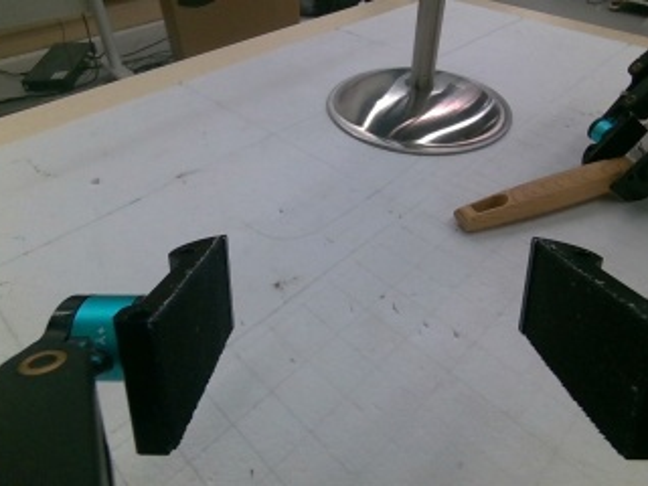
How far into the scene is the spot at pixel x=175, y=144, counting from the camera? A rough figure will do. Answer in a sentence.
=> The camera depth at the spot at pixel x=175, y=144 is 32 cm.
Please give distance of the spot at pixel x=495, y=322 from the spot at pixel x=175, y=144. A rough figure will do. Answer in a sentence.
=> The spot at pixel x=495, y=322 and the spot at pixel x=175, y=144 are 25 cm apart.
Is the spot at pixel x=167, y=69 nearer than 20 cm to the camera or not? Write 1 for yes and 0 for no.
=> 0
Depth ordering question: the spot at pixel x=304, y=308 in front of the spot at pixel x=399, y=90 relative to the camera? Write 1 for yes and 0 for no.
=> 1
depth from camera for the spot at pixel x=233, y=223
A rough figure will do. Answer in a sentence.
=> Relative to the camera, the spot at pixel x=233, y=223 sits at a depth of 26 cm.
From the camera's point of view, which is nearer: the spot at pixel x=284, y=21 or the spot at pixel x=495, y=322? Answer in a sentence.
=> Checking the spot at pixel x=284, y=21 against the spot at pixel x=495, y=322, the one with less depth is the spot at pixel x=495, y=322.
